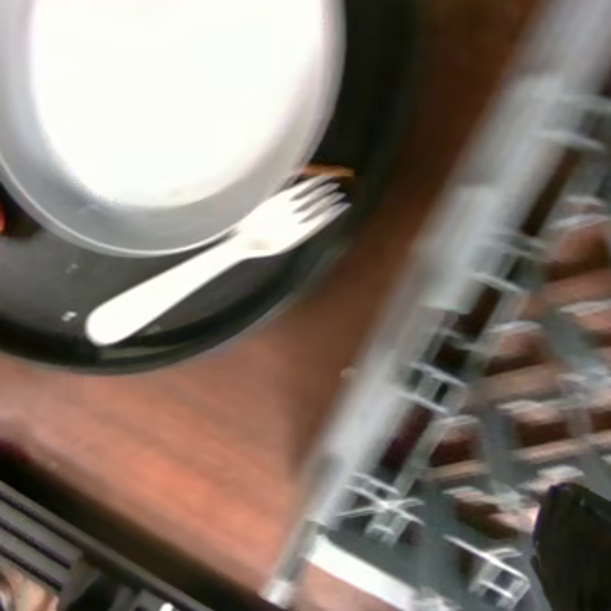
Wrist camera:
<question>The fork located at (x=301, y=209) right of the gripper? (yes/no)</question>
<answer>Yes</answer>
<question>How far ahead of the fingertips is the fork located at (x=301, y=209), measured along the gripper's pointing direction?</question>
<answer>Approx. 19.8cm</answer>
